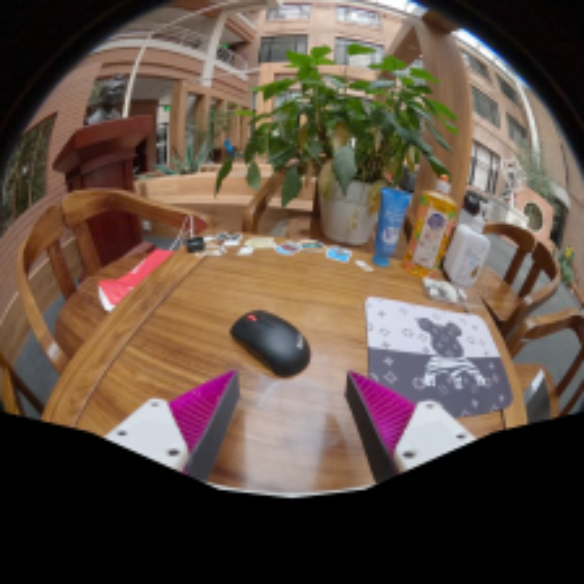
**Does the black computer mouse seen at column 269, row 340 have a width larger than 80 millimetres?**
No

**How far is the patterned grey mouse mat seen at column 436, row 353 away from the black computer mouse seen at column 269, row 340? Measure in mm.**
228 millimetres

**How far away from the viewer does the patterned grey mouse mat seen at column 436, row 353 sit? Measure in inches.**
10.3 inches

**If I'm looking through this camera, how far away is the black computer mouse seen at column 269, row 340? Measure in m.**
0.239 metres

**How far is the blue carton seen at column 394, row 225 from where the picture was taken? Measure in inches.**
15.7 inches

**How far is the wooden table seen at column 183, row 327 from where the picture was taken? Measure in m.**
0.274 metres

